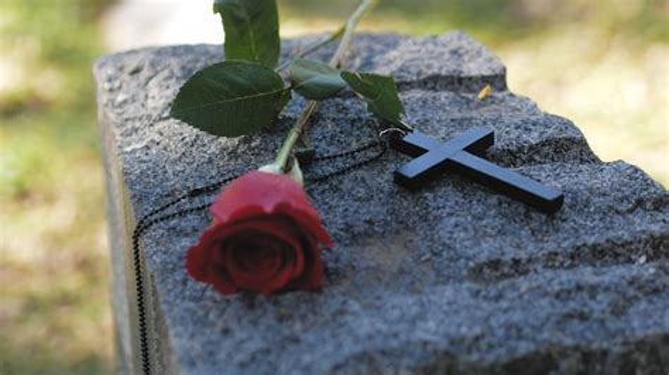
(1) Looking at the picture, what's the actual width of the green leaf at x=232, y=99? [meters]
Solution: About 0.032 m, judging by the image.
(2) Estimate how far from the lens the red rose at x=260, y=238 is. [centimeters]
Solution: Roughly 56.4 cm from the viewpoint.
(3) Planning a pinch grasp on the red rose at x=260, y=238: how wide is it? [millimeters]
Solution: It measures about 51 mm.
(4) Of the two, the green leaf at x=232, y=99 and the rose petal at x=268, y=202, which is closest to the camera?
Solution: The rose petal, by the look of it.
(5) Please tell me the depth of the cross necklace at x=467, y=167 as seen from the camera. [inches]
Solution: It's about 25.8 in away.
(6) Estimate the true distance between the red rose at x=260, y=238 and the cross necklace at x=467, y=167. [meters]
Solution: Close to 0.127 m.
